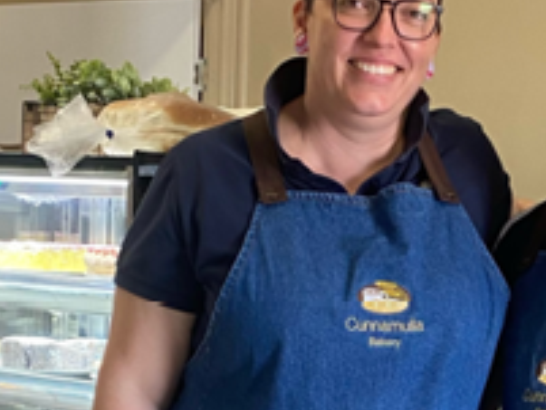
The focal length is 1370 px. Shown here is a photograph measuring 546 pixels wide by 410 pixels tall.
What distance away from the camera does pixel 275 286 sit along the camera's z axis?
161cm

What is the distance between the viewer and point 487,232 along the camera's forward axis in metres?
1.75

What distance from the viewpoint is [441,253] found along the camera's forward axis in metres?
1.65

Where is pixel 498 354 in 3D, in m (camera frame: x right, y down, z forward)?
(0.28, 0.18, 1.68)

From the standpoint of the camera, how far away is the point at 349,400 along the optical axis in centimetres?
158

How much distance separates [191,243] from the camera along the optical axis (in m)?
1.66

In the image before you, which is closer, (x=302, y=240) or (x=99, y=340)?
(x=302, y=240)

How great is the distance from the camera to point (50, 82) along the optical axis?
3.08 meters

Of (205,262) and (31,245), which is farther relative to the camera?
(31,245)

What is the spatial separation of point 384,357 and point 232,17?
381 cm

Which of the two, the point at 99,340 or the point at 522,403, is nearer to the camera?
the point at 522,403

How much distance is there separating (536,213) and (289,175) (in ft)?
1.07

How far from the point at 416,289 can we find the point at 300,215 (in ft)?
0.55

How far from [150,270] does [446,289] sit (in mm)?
358

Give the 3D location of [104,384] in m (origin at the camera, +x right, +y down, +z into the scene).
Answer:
(-0.21, 0.22, 1.73)

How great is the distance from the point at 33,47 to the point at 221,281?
4.01 metres

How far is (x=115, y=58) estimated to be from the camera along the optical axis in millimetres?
5320

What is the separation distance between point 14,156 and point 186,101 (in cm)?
39

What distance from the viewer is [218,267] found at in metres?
1.65

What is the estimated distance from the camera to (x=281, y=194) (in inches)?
65.3

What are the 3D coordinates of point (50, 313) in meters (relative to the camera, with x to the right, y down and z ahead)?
(-0.50, 0.25, 3.17)
